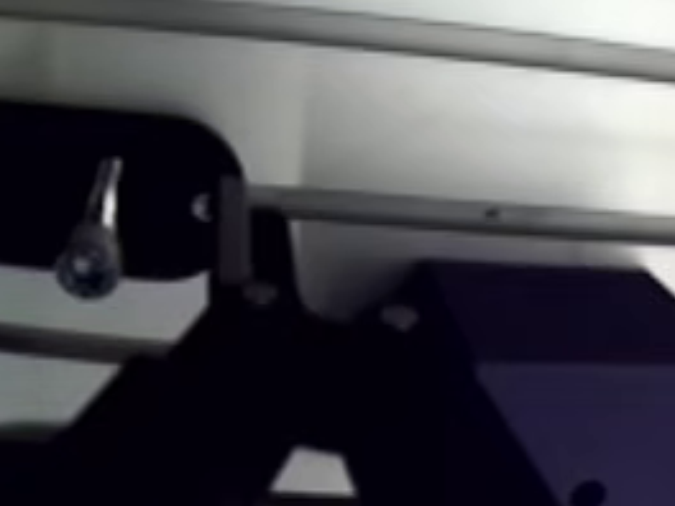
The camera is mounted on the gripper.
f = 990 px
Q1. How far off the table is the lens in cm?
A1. 26.5

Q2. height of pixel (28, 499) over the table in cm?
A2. 18.9

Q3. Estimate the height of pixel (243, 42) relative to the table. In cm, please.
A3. 0.0

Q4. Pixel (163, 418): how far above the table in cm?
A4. 17.3

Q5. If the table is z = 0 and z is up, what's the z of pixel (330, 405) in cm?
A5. 14.9

